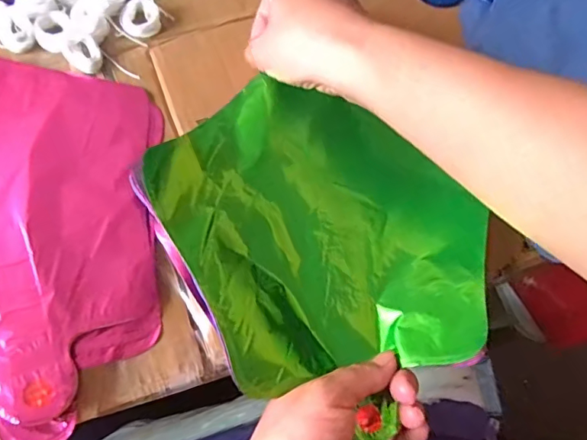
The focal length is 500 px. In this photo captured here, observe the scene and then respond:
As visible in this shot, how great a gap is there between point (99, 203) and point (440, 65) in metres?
0.22

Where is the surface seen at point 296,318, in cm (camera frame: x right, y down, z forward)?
(0.1, 6.1, 30.8)

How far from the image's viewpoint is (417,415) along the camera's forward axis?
0.28 metres

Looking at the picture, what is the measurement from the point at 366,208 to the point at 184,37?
0.619 feet

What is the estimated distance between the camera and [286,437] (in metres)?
0.26

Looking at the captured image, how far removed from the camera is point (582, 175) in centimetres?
22.1

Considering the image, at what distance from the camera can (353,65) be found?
10.74 inches

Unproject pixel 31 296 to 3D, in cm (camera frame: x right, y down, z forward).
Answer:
(-15.5, 4.5, 28.3)

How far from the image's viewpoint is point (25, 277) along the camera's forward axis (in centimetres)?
28.6

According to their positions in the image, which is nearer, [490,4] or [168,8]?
[168,8]

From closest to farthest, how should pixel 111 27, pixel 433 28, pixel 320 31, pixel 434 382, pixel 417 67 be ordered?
pixel 417 67 < pixel 320 31 < pixel 111 27 < pixel 433 28 < pixel 434 382

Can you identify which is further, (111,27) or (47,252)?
(111,27)

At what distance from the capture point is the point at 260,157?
13.48 inches

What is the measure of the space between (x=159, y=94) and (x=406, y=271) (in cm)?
21.2

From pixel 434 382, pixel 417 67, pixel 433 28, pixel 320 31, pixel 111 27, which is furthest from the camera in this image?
pixel 434 382

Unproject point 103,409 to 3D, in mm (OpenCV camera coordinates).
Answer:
(-110, 110, 278)

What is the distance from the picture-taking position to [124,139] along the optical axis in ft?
1.11

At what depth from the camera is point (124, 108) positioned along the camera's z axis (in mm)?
347

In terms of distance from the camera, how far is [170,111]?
35.6cm

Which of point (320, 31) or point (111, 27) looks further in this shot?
point (111, 27)

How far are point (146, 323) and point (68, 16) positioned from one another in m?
0.24

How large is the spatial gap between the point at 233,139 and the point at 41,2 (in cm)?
18.4

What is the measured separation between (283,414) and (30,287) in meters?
0.17
